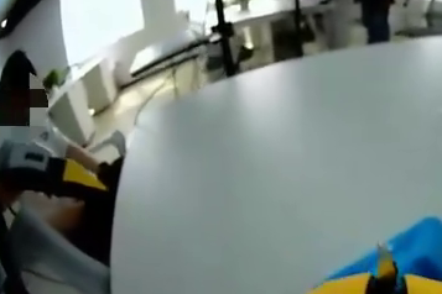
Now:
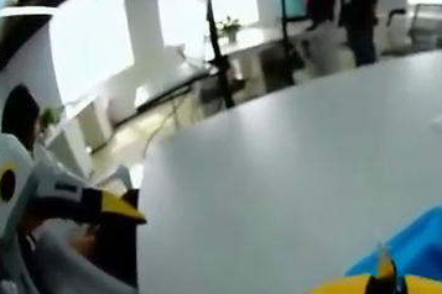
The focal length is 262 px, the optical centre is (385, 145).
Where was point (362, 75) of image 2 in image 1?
[371, 54]
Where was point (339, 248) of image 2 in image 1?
[321, 246]
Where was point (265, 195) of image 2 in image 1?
[250, 177]
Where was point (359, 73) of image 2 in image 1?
[369, 51]
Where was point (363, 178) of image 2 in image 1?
[357, 168]
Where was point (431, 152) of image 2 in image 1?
[434, 146]
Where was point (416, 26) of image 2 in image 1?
[433, 10]
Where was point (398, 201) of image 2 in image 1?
[391, 199]
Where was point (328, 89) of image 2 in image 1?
[333, 66]
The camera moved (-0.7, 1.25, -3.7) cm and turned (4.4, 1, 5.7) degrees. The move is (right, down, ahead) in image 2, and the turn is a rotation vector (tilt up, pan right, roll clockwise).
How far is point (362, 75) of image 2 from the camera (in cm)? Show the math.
Match in image 1: (371, 54)
Lens distortion: small
With the camera's turn undone = (371, 54) rotated by (-4.4, -1, -5.7) degrees = (359, 78)
Disparity in x = 359 − 362 = -3 px, too small to triangulate
Depth ≈ 79.9 cm
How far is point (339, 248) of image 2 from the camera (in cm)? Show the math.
Match in image 1: (321, 246)
Lens distortion: too large to triangulate
Depth ≈ 27.6 cm
